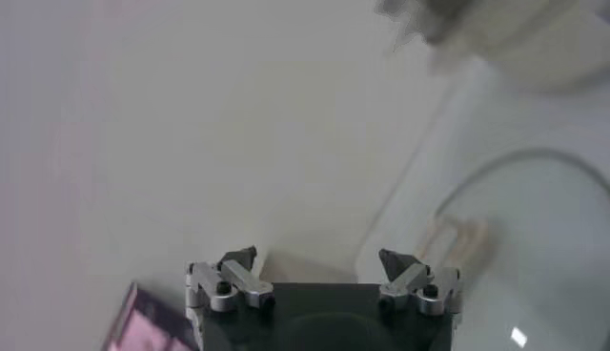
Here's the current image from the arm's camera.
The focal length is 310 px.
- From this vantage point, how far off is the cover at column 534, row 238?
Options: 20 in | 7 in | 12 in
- 12 in
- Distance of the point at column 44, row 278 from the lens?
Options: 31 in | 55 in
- 31 in
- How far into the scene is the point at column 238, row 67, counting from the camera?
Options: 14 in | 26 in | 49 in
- 26 in
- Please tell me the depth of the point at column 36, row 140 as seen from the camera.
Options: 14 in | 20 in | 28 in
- 28 in
